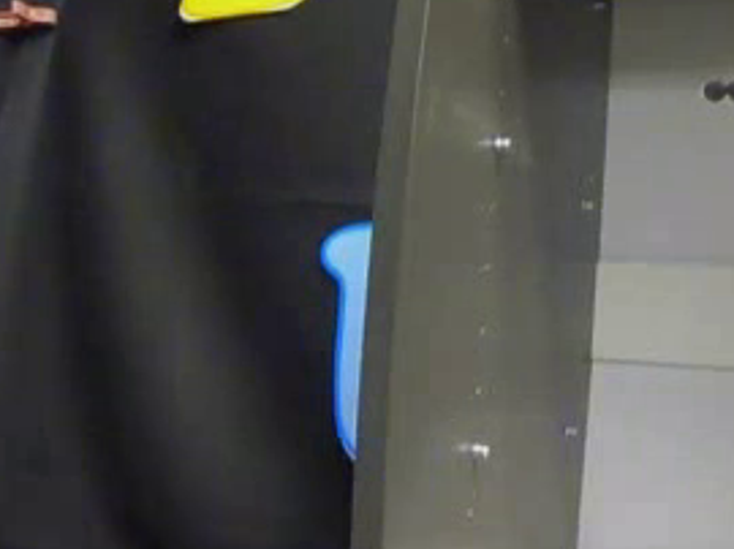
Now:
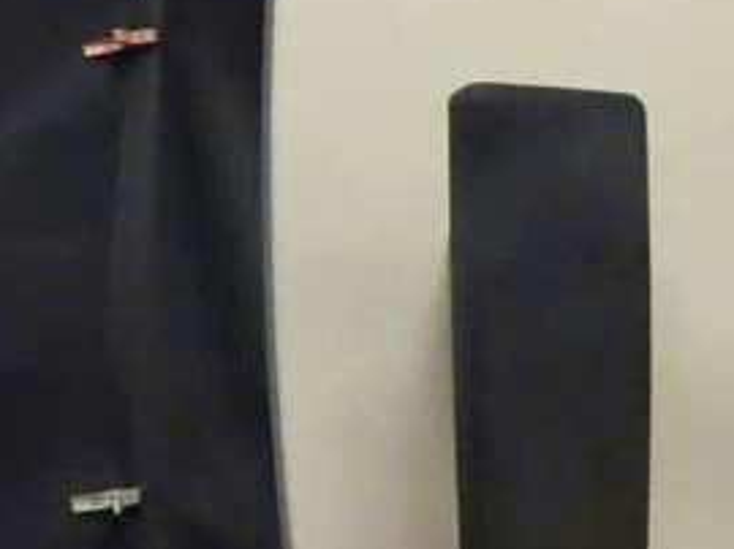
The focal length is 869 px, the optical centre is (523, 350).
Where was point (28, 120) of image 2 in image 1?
out of view
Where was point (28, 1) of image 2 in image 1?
out of view
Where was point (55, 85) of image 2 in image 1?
out of view
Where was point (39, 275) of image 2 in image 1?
out of view
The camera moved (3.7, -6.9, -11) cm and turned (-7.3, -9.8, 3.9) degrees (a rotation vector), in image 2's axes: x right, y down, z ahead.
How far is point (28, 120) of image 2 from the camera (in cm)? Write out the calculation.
In image 1: out of view, so can't triangulate
Depth ≈ 93.6 cm
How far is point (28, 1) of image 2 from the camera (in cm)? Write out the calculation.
In image 1: out of view, so can't triangulate
Depth ≈ 91.2 cm
